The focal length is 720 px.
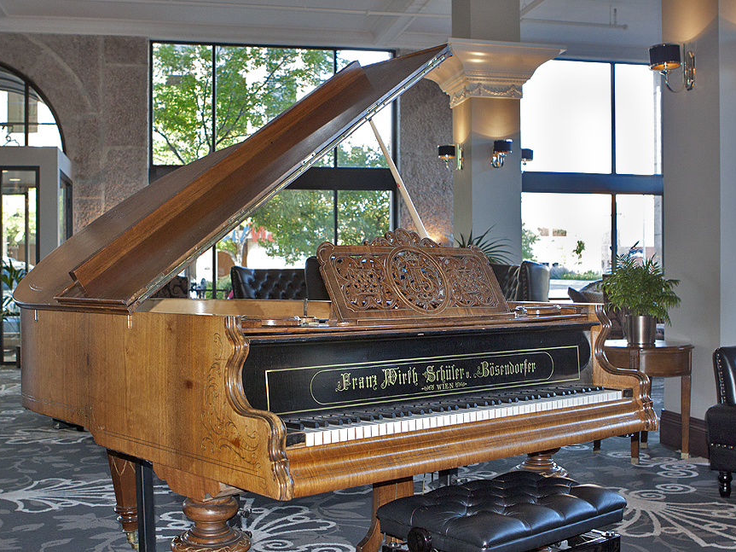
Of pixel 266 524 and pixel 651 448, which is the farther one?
pixel 651 448

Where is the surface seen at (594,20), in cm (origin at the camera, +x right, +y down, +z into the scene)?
(336, -380, 1073)

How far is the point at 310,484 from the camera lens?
5.48 ft

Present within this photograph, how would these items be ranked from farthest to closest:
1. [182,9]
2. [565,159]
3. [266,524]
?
[565,159] → [182,9] → [266,524]

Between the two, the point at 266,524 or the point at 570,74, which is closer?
the point at 266,524

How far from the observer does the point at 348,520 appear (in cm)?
322

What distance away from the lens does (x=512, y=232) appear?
8.18m

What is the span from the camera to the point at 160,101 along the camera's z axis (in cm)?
1082

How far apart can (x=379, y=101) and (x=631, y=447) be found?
2955mm

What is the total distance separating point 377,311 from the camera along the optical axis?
203 centimetres

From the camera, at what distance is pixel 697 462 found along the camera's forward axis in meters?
4.23

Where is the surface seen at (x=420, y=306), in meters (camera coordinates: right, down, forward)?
(0.15, 0.09, 2.14)

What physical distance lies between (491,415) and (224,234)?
0.92 metres

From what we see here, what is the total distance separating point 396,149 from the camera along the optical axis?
37.6ft

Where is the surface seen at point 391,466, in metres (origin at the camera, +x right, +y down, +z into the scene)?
(0.06, 0.48, 1.82)

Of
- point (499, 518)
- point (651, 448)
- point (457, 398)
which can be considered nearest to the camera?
point (499, 518)

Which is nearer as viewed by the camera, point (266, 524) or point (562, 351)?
point (562, 351)

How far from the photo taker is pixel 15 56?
10.2 metres

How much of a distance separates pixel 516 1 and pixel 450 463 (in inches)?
282

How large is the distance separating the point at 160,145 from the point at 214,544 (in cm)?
975

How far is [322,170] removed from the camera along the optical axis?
11.1 m

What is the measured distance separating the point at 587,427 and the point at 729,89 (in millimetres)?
2908

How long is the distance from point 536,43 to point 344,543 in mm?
10386
